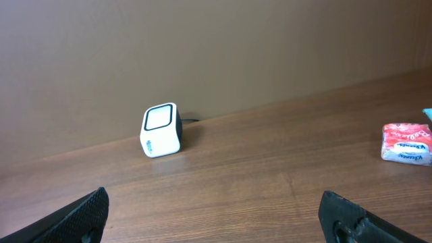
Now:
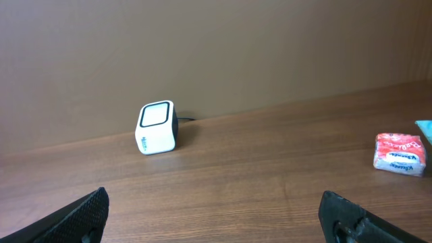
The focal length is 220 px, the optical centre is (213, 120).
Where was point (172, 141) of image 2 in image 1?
[177, 143]
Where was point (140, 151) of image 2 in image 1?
[145, 154]
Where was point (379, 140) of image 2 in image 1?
[385, 130]
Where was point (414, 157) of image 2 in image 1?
[423, 146]
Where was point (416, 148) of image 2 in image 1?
[424, 137]
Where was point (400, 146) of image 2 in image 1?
[408, 136]
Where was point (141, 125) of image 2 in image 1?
[145, 129]
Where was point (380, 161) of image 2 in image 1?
[388, 152]
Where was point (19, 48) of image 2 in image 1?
[23, 60]
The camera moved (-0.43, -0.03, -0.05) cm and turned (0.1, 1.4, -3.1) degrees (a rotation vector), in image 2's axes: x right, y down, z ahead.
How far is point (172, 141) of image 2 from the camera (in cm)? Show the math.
In image 1: (177, 143)
Lens distortion: small
With the camera's turn undone = (177, 143) rotated by (-0.1, -1.4, 3.1) degrees = (170, 141)
Shift in x = 170 - 172 = -2 px, too small to triangulate
Estimated depth: about 51.1 cm
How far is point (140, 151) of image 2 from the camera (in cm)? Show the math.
In image 1: (145, 154)
Lens distortion: small
With the camera's turn undone = (145, 154) rotated by (-0.1, -1.4, 3.1) degrees = (137, 151)
Shift in x = 137 - 140 = -3 px, too small to triangulate
Estimated depth: about 55.0 cm
